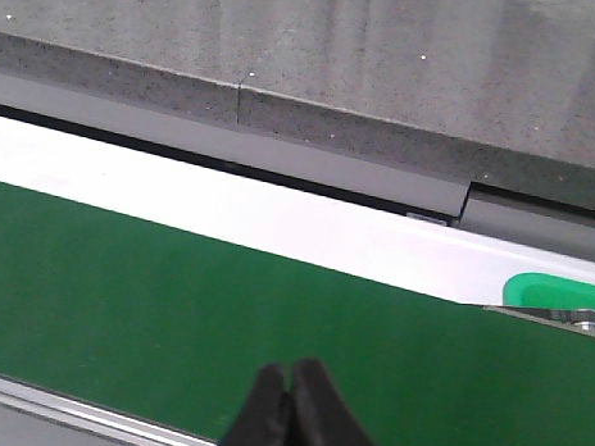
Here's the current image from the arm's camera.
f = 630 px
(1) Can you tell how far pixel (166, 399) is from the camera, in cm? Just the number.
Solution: 32.1
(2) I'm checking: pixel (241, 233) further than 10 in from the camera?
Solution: yes
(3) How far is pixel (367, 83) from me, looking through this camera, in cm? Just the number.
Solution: 59.7
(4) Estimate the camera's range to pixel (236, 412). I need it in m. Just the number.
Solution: 0.320
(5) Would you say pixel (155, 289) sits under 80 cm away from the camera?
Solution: yes
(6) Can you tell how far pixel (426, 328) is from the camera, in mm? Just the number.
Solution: 384
